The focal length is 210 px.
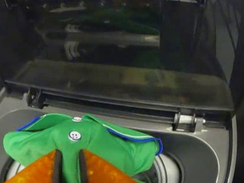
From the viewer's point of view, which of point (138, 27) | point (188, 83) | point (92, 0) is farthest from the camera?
point (188, 83)

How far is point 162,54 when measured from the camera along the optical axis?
0.221 metres

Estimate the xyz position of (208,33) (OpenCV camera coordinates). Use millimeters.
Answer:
(90, -62, 190)

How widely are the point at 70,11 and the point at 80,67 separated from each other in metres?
0.090

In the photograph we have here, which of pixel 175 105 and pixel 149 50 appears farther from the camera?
pixel 175 105

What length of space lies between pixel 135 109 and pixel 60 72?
0.116 metres

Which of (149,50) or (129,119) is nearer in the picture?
(149,50)

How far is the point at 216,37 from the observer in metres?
0.192

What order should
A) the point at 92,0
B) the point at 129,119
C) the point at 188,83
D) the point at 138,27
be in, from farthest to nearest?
the point at 129,119, the point at 188,83, the point at 138,27, the point at 92,0

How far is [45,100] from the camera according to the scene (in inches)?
11.68

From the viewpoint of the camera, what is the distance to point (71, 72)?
0.857 ft

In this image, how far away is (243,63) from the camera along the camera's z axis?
0.206m

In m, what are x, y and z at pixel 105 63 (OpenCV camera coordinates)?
(-0.019, -0.038, 0.242)

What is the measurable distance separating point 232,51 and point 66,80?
21.4 centimetres

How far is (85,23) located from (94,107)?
0.456ft

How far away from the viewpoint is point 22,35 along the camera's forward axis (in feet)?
0.712

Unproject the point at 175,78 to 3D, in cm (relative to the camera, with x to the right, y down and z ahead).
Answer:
(6.6, -1.7, 24.7)

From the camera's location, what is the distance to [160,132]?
0.849 feet

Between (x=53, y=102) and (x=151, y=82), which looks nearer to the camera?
(x=151, y=82)

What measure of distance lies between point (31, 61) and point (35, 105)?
79 mm

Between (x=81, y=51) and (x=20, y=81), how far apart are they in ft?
0.428

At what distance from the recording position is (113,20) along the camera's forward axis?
0.621 ft

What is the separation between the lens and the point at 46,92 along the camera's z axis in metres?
0.291
